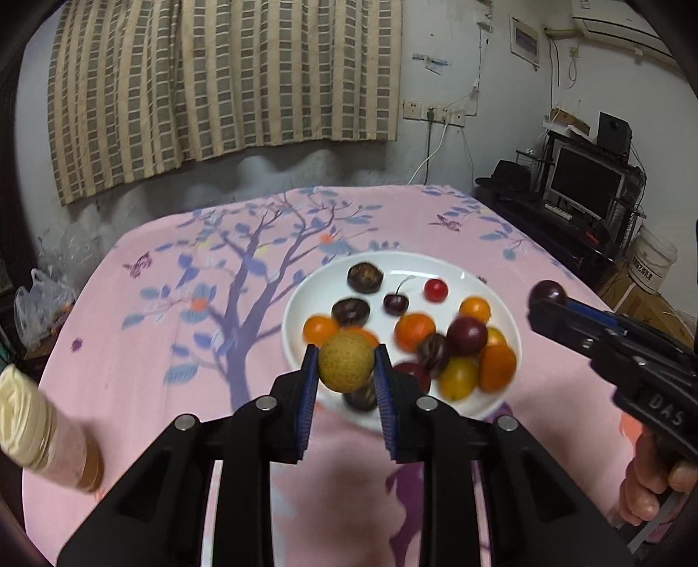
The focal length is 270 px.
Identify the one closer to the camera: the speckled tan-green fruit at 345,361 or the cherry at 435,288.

The speckled tan-green fruit

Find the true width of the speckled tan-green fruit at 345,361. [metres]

0.023m

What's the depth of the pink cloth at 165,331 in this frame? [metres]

0.279m

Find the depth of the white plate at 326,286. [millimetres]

329mm

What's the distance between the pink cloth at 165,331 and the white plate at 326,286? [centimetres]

21.5cm

